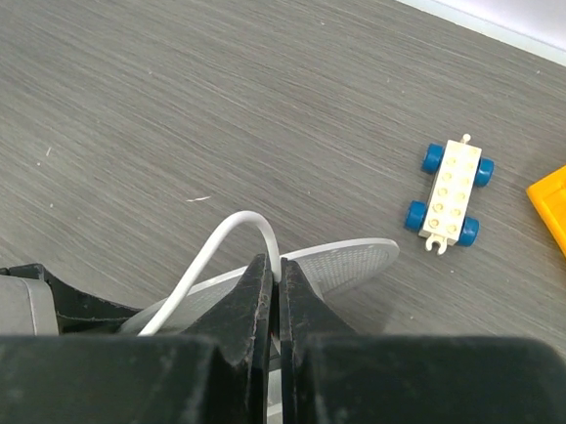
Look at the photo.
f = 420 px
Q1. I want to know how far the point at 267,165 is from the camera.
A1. 44.0 centimetres

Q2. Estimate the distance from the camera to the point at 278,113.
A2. 46.1 centimetres

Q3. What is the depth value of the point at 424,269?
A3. 39.0 centimetres

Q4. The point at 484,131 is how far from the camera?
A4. 43.2 centimetres

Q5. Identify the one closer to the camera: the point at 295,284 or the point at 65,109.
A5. The point at 295,284

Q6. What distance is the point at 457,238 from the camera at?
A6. 37.7 centimetres

